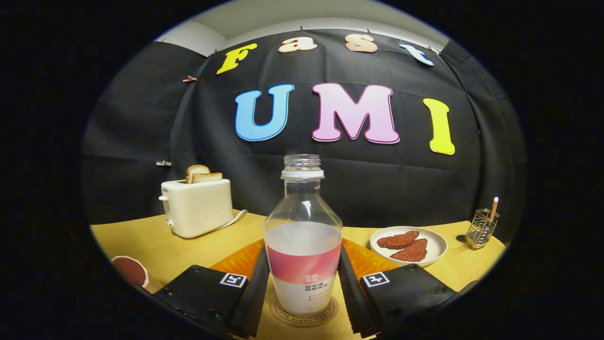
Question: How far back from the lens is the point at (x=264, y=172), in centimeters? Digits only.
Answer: 64.1

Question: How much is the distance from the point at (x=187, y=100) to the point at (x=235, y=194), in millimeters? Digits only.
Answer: 958

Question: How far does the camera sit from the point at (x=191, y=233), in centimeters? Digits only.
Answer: 30.3

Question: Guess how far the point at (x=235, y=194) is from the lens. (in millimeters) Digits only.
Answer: 689

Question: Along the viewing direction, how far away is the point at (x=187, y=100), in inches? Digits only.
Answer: 30.6

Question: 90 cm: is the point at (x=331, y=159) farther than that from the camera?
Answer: No.

